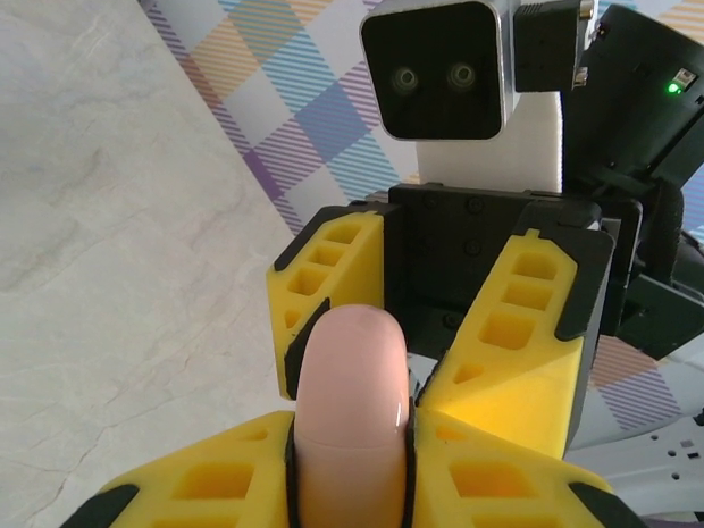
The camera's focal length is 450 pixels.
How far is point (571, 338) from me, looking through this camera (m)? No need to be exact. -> Roughly 0.09 m.
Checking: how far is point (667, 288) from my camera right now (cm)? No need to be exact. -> 20 cm or so.
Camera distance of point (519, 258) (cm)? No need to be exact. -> 12 cm or so.
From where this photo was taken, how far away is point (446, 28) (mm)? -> Roughly 123 mm.
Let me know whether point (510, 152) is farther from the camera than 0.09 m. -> yes
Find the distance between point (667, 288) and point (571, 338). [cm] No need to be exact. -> Around 15 cm, point to point.
